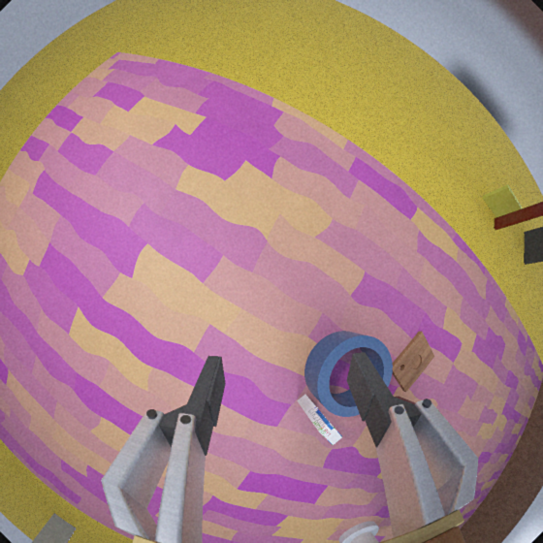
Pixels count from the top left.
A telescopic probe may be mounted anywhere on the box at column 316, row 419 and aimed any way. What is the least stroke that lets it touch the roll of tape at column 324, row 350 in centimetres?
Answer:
Roughly 0.7 centimetres
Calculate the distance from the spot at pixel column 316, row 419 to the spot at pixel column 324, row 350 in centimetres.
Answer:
Roughly 8.0 centimetres
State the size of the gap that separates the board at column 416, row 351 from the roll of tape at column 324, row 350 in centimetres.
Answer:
Roughly 3.1 centimetres
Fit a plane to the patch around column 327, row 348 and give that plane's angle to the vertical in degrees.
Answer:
Roughly 1°
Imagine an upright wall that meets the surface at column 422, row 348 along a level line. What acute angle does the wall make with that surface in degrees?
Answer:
Roughly 90°
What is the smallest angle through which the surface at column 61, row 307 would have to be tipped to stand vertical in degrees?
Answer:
Roughly 90°
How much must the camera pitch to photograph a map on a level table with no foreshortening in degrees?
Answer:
Roughly 12°
